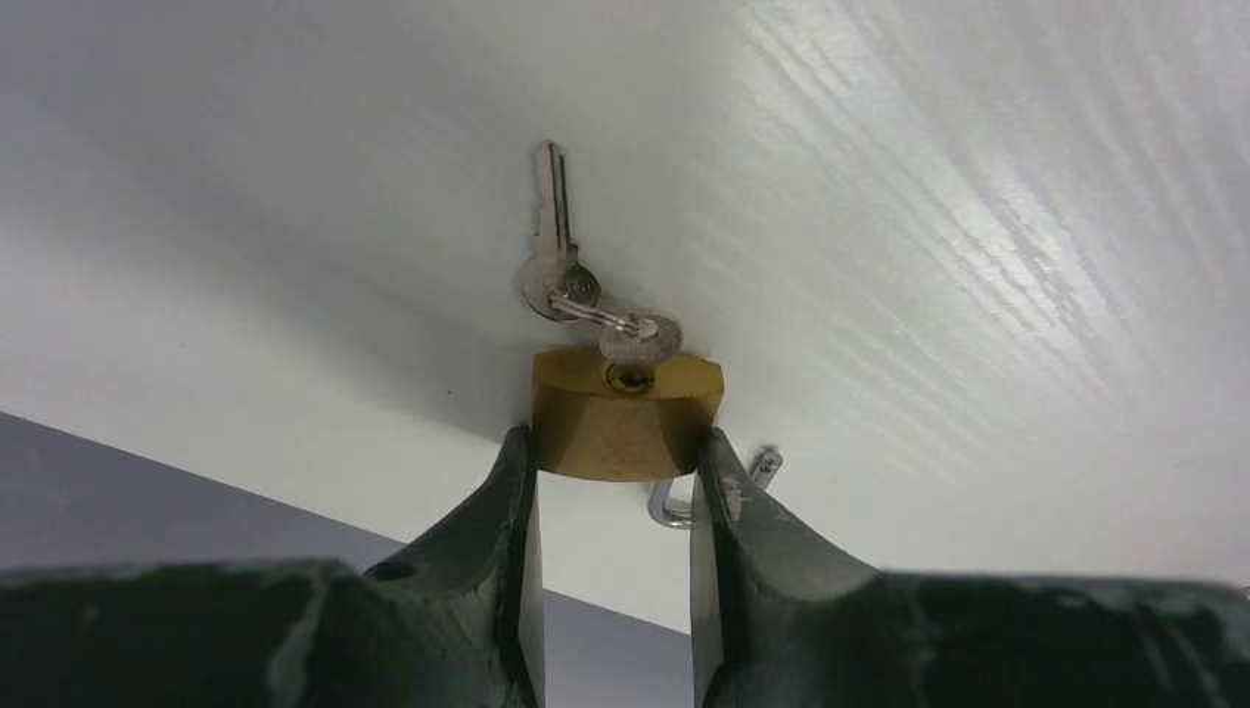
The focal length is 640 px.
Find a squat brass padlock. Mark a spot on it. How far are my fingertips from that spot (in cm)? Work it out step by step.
Where the fingertips would meet: at (626, 436), depth ≈ 14.9 cm
Squat brass padlock: at (622, 416), depth ≈ 11.9 cm
Forward = object depth - fingertip depth = 11.9 - 14.9 = -3.0 cm
Right of the fingertips ≈ 0.0 cm
Down from the fingertips ≈ -0.7 cm
Distance = sqrt(forward^2 + right^2 + down^2) = sqrt((-3.0)^2 + 0.0^2 + (-0.7)^2) = 3.1 cm
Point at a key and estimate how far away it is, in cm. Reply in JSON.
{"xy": [553, 273], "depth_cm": 11.5}
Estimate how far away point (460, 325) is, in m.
0.13
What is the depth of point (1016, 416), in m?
0.15
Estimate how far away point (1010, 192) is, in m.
0.10
